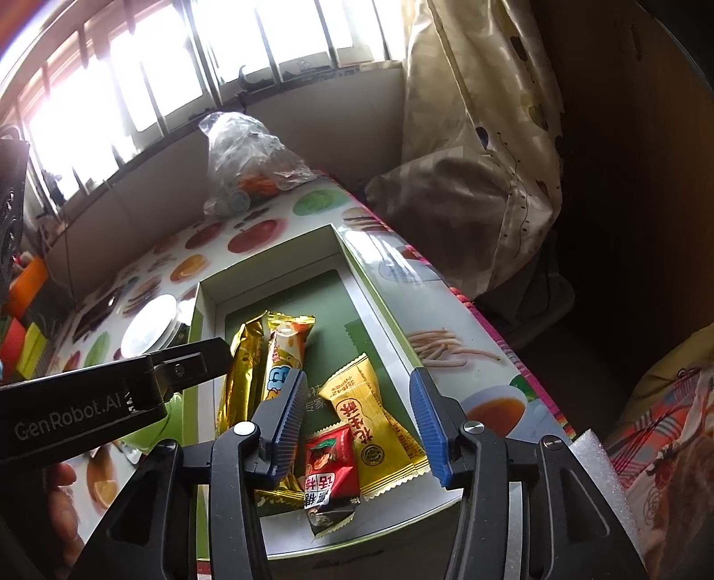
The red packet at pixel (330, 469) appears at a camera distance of 4.7 inches.
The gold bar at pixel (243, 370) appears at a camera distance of 6.5 inches.
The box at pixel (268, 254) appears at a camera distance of 9.9 inches.
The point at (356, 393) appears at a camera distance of 5.7 inches.
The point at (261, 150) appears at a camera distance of 15.0 inches.
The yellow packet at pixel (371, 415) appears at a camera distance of 5.2 inches.
